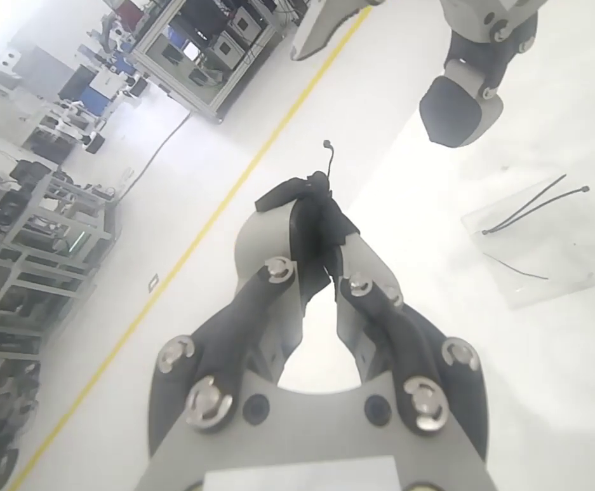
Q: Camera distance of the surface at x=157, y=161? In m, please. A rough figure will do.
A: Somewhere near 3.77m.
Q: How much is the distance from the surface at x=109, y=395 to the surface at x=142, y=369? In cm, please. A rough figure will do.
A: roughly 37cm
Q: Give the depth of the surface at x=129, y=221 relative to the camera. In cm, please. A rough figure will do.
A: About 345cm from the camera.
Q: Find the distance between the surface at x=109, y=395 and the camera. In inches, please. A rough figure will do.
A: The depth is 85in.
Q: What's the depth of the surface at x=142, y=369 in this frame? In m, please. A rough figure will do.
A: 2.02m or so.
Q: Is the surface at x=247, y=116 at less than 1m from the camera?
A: No
